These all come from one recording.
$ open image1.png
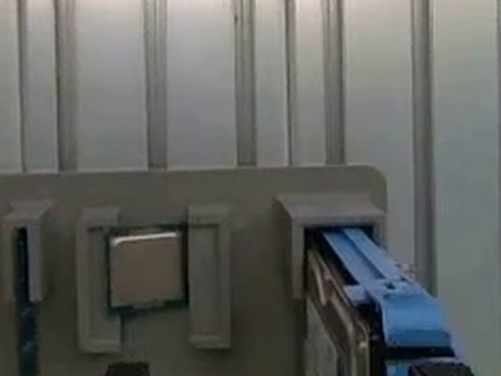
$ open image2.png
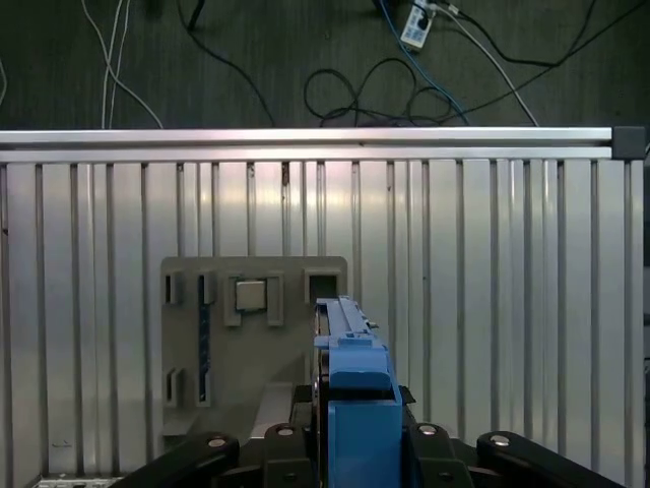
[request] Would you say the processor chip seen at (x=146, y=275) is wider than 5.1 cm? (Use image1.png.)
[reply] no
